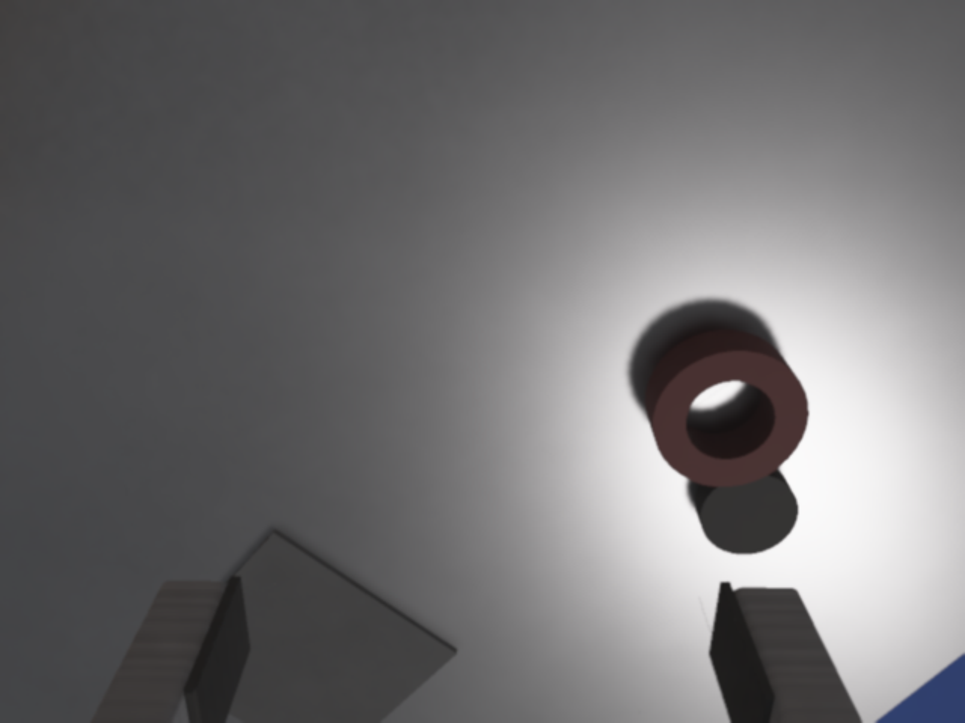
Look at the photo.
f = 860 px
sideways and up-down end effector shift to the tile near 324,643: left: 70 mm / down: 201 mm
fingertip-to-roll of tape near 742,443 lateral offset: right: 97 mm
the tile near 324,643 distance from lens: 381 mm
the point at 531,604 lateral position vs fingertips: right: 21 mm
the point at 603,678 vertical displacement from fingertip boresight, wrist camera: down: 221 mm
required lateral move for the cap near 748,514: right
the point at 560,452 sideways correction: right: 30 mm
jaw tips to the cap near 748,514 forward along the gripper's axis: 196 mm
